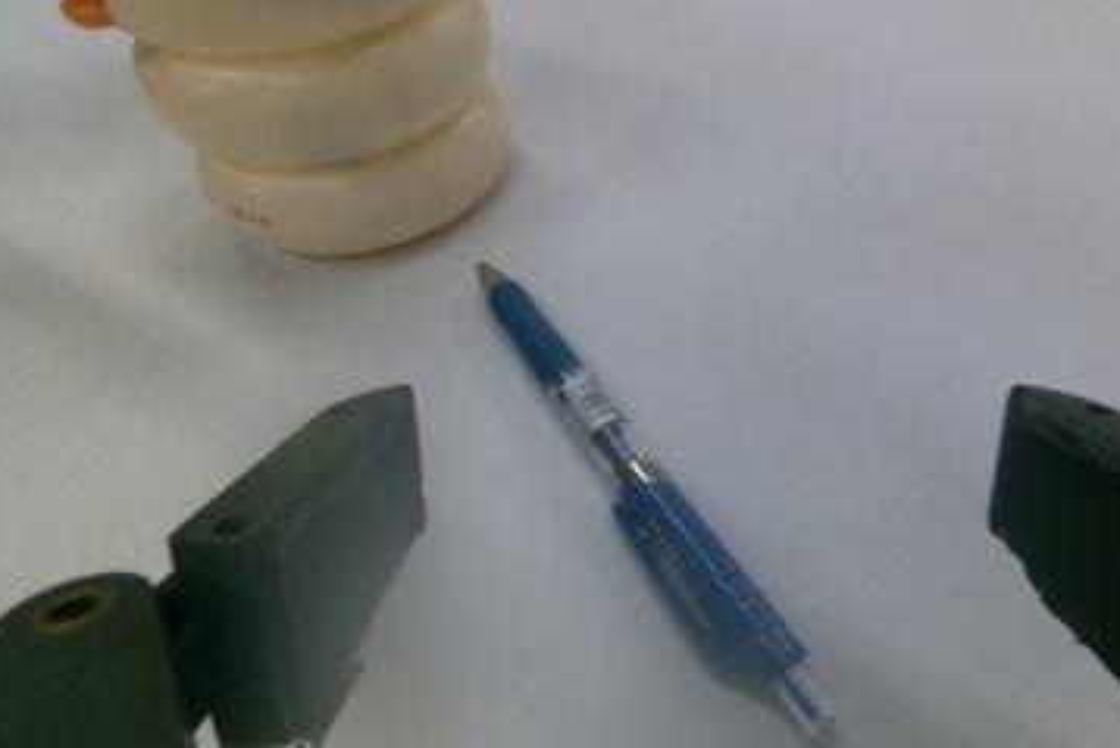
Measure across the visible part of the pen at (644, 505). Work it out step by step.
Actual span ≈ 1.4 cm
Edges: (621, 523), (673, 483)
Span in pixels = √((673 − 621)² + (523 − 483)²) = 66 px
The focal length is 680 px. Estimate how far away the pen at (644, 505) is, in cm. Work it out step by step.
Distance from the camera = focal length × actual span / span in pixels = 680 × 1.4 / 66 = 14.4 cm
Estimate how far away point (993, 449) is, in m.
0.160
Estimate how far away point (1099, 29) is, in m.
0.293
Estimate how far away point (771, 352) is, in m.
0.183
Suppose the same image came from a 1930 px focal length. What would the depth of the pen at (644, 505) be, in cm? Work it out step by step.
Distance from the camera = focal length × actual span / span in pixels = 1930 × 1.4 / 66 = 40.9 cm
